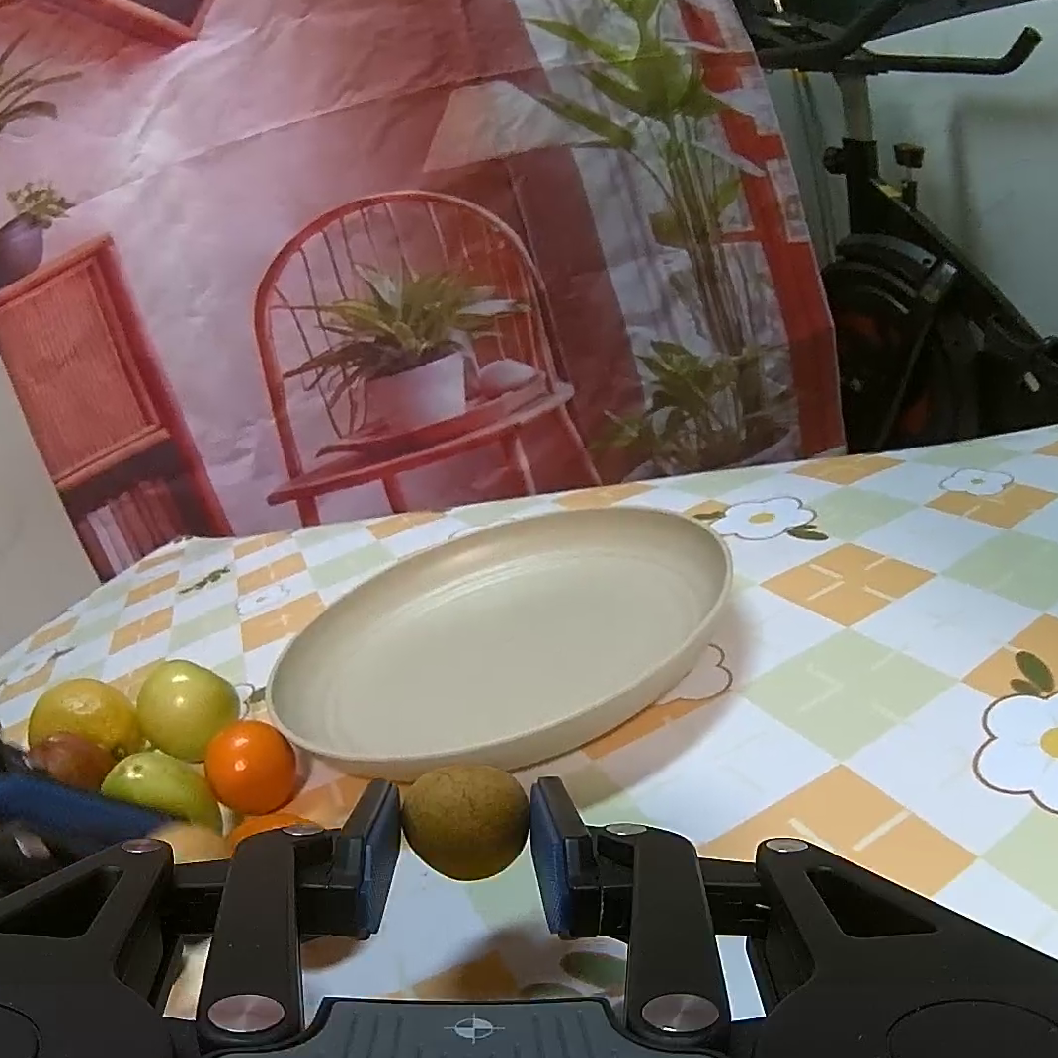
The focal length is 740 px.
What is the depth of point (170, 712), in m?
0.30
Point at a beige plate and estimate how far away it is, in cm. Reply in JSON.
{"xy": [518, 640], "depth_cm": 31.4}
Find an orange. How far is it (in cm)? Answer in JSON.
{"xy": [249, 765], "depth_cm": 25.1}
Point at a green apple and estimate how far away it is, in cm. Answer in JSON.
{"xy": [150, 778], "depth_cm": 22.5}
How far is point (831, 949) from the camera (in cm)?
6.1
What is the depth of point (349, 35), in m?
0.76
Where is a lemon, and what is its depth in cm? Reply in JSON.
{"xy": [84, 707], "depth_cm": 29.2}
